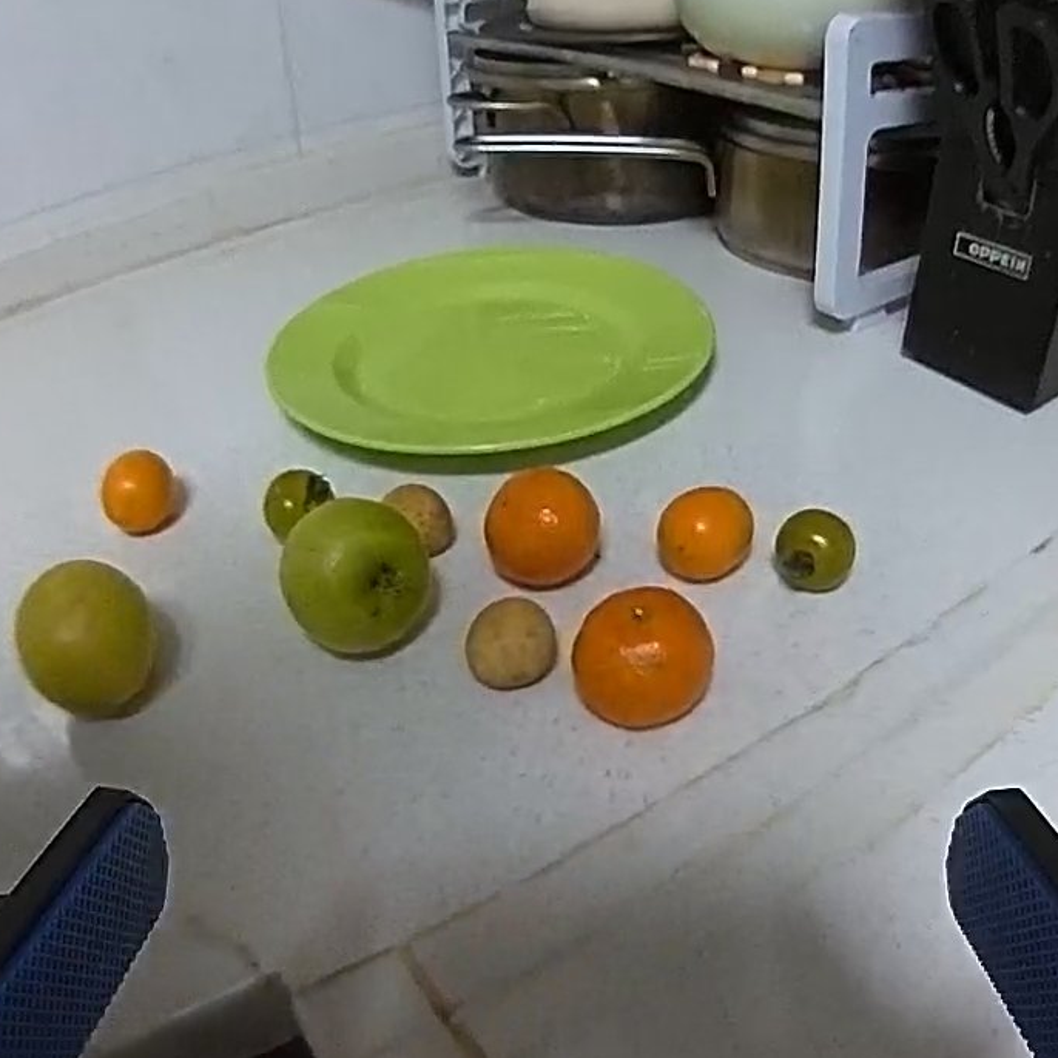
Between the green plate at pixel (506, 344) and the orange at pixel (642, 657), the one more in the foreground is the orange.
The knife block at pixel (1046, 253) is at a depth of 0.378 meters.
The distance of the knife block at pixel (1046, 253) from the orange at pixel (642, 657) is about 0.275 meters.
